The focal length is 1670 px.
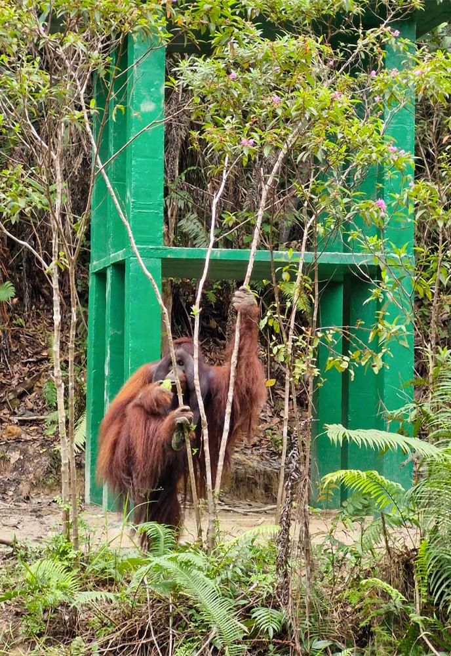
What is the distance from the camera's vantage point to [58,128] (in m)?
9.27

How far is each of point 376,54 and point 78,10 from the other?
3743mm

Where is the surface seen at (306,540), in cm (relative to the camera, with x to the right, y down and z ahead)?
(37, 97, 763)

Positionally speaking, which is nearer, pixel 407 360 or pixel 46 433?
pixel 407 360

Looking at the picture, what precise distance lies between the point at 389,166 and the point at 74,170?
21.4 ft

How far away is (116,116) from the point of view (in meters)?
13.6

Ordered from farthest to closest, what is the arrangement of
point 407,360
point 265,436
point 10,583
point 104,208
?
point 265,436 → point 104,208 → point 407,360 → point 10,583

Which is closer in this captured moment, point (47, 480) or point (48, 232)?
point (47, 480)

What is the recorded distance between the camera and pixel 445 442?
28.7 ft

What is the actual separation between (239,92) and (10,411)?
1038 centimetres

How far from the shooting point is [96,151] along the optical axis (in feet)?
29.4

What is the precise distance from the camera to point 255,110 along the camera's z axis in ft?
30.2

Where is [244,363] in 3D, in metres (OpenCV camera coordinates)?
(0.12, 0.22, 10.27)

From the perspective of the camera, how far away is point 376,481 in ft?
25.8

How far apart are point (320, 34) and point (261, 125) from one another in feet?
10.2

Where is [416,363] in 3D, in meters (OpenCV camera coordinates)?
(2.38, 0.44, 20.73)

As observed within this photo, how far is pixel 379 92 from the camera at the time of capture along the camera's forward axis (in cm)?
971

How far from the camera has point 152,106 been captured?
1205 centimetres

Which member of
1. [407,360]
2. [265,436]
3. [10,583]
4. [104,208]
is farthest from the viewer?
[265,436]

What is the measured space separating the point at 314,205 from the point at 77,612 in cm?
443

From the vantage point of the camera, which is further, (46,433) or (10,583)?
(46,433)

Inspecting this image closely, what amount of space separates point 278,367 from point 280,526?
1340 centimetres

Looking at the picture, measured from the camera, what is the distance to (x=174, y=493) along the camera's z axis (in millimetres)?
10570
